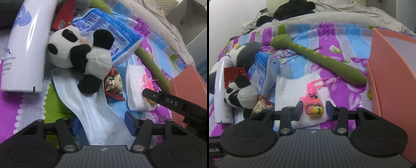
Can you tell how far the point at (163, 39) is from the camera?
Roughly 0.529 m.
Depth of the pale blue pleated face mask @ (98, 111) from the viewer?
Roughly 0.168 m.
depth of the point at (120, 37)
Roughly 0.214 m.
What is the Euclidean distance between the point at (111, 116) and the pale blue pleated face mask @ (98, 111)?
Roughly 0.020 m.
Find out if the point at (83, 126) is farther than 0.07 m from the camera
Yes.
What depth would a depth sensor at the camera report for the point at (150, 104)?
Roughly 0.236 m.
